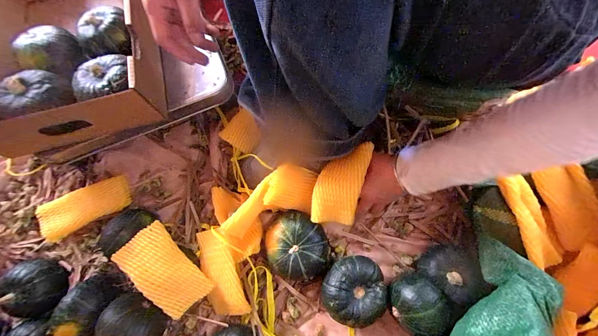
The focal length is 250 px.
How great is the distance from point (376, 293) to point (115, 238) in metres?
0.448

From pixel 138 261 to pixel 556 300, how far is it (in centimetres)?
53.6

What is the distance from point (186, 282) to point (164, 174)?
0.216 meters

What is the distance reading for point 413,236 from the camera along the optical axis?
17.55 inches

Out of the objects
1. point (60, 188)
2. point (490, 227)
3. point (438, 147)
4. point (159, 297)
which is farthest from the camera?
point (60, 188)

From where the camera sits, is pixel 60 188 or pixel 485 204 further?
pixel 60 188

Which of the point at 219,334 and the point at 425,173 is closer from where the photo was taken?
the point at 425,173

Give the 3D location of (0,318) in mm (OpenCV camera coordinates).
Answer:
(-457, 230, 386)

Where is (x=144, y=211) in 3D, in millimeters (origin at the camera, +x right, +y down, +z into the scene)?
(-285, 80, 463)

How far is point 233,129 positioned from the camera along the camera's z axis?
47.0cm

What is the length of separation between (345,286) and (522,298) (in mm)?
205

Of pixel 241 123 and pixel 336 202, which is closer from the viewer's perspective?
pixel 336 202

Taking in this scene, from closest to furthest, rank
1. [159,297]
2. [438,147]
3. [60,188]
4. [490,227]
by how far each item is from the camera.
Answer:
[438,147], [159,297], [490,227], [60,188]

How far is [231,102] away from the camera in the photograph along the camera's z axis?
525 millimetres

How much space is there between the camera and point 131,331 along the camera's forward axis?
0.360 meters

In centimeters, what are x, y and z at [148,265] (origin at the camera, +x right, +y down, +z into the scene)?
(-21.6, 14.0, 36.1)

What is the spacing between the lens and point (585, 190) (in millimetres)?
367

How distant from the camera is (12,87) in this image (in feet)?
1.121

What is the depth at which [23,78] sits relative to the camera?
34.7cm

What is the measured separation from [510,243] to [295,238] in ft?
1.044

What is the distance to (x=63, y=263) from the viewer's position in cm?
43.5

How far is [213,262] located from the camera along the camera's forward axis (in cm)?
39.7

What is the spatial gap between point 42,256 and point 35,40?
13.98 inches
